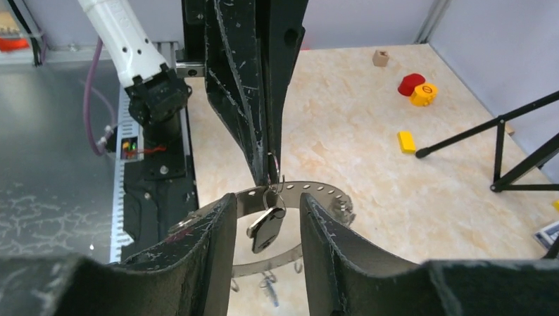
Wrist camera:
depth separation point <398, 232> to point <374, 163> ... 85 mm
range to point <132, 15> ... 429 mm
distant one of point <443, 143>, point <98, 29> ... Point <443, 143>
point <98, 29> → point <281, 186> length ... 403 mm
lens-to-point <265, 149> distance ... 162 mm
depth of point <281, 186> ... 172 mm
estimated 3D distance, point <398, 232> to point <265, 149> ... 434 mm
